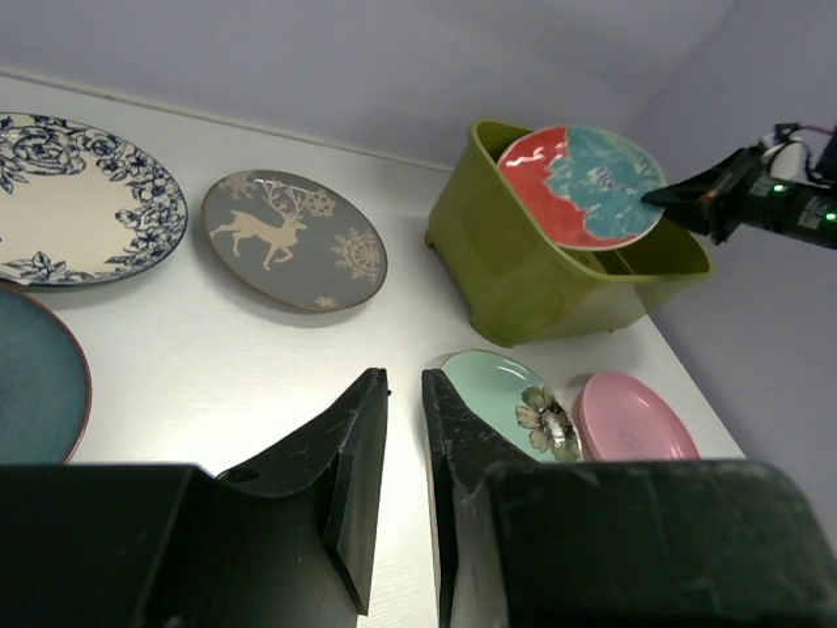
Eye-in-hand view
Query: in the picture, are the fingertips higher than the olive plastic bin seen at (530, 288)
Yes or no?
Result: No
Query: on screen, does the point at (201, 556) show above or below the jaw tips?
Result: Below
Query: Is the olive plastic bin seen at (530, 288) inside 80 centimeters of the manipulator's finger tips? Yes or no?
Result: Yes
